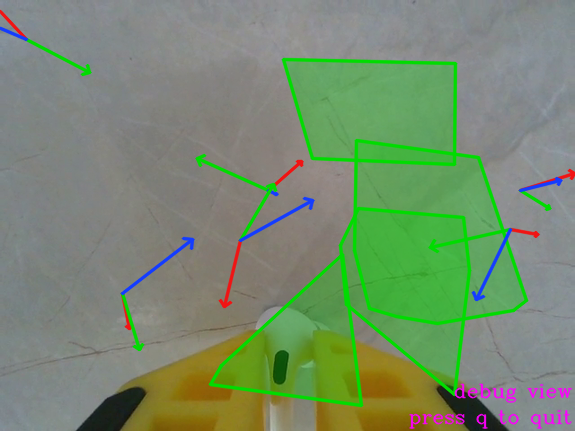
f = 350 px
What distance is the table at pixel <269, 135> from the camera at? ~8.8 cm
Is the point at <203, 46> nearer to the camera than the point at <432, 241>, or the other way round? The point at <203, 46>
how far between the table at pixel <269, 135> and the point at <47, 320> ~7.7 cm
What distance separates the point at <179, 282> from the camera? ~9.5 cm
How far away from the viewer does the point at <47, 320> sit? ~9.4 cm
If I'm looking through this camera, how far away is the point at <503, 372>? ~11.9 cm
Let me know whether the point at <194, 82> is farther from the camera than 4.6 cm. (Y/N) Y
